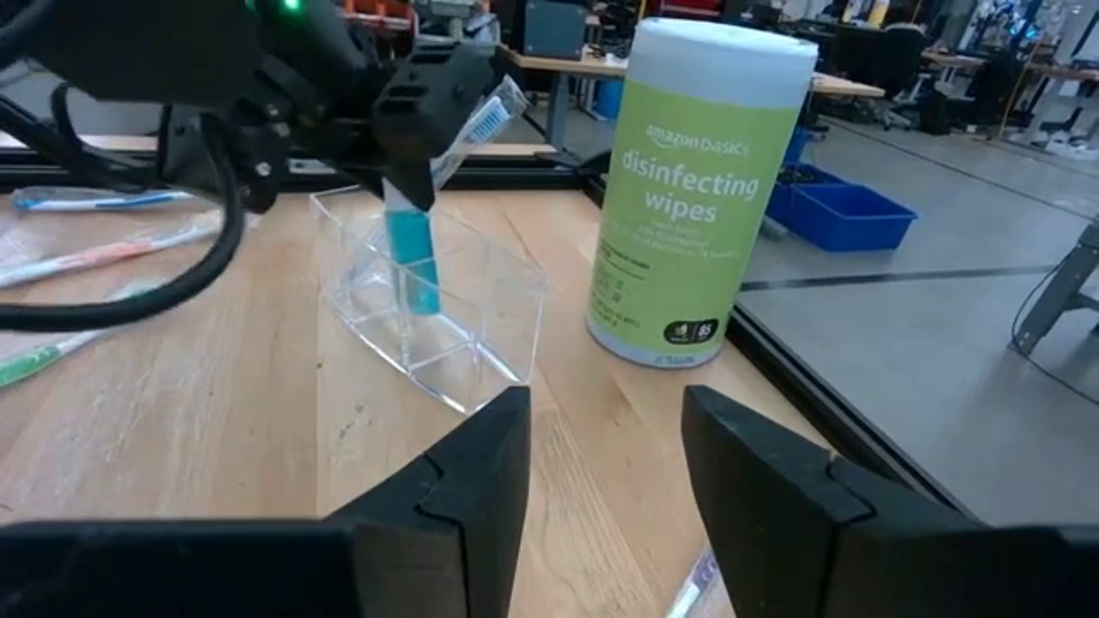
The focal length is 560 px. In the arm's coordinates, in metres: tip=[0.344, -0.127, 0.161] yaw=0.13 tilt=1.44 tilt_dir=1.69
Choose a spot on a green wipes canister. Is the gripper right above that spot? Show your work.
Green wipes canister: at (698, 189)
Spot straight below the gripper: below the image
Gap right in the image ≈ 0.073 m
Gap up in the image ≈ 0.227 m
Image right, in the arm's axes = (cos(yaw), sin(yaw)) = (cos(0.13), sin(0.13)) = (0.992, 0.130)
Image up, in the arm's axes = (-sin(yaw), cos(yaw)) = (-0.130, 0.992)
Move = gap right × image right + gap up × image up = 0.073 × (0.992, 0.130) + 0.227 × (-0.130, 0.992) = (0.043, 0.235) m
New position = tip + move = (0.344, -0.127) + (0.043, 0.235) = (0.387, 0.108) m
Length of the move = √(0.043² + 0.235²) = 0.239 m
Lined up (within 0.02 m)? 0.239 ≥ 0.02, so no
